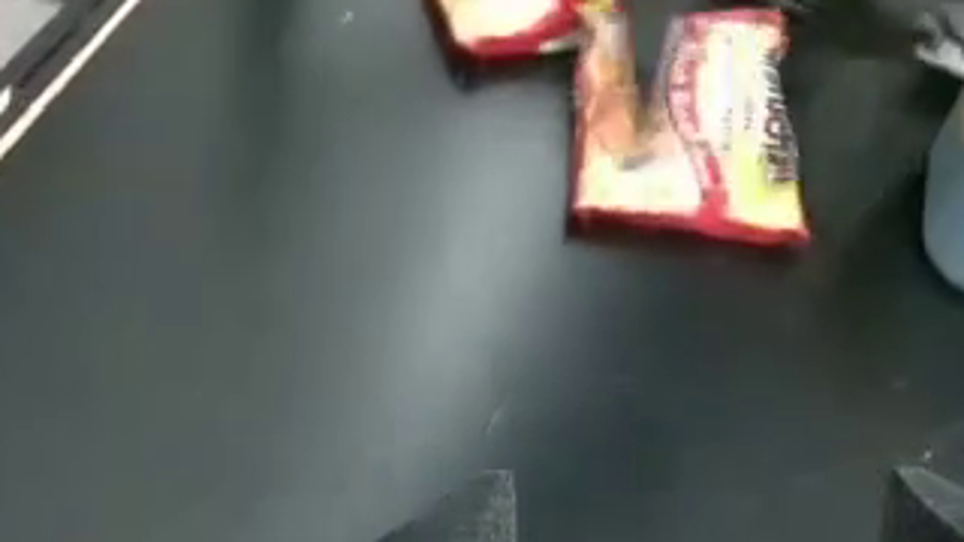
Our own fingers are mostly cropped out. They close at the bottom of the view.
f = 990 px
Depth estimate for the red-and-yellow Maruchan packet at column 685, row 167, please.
About 0.459 m.
